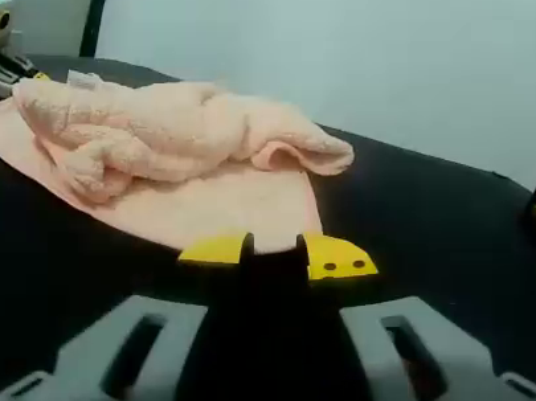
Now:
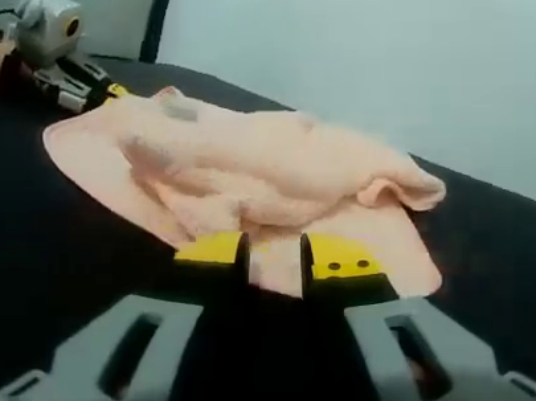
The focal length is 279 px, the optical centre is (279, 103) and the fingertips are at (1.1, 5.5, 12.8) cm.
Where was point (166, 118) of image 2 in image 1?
[66, 88]
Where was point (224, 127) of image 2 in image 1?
[114, 94]
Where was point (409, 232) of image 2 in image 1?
[301, 192]
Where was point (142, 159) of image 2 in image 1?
[37, 123]
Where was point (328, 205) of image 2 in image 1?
[211, 165]
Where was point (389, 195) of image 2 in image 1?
[288, 158]
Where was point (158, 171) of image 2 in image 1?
[47, 132]
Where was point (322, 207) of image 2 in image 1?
[202, 166]
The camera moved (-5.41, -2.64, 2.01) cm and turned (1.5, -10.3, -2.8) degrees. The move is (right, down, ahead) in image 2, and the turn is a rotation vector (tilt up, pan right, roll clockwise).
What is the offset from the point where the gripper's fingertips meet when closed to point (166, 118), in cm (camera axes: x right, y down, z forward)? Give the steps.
Match in image 1: (66, 88)
Lens distortion: too large to triangulate
Depth ≈ 18.8 cm
Right of the camera ≈ -8.2 cm
Down from the camera ≈ 1.1 cm
Offset = (right, down, depth) − fingertips = (-8.2, 1.1, 18.8) − (1.1, 5.5, 12.8) = (-9.3, -4.4, 6.0) cm
Would closing now pinch that exact spot? no
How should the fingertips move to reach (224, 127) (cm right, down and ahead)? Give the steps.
Match in image 1: (114, 94)
Lens distortion: too large to triangulate
Depth ≈ 20.6 cm
Right of the camera = (x − centre x) × depth / focal length = (224 − 279) × 20.6 / 279 = -4.1 cm
Down from the camera = (y − centre y) × depth / focal length = (127 − 103) × 20.6 / 279 = 1.8 cm
Offset = (right, down, depth) − fingertips = (-4.1, 1.8, 20.6) − (1.1, 5.5, 12.8) = (-5.2, -3.7, 7.8) cm
Would closing now pinch that exact spot? no
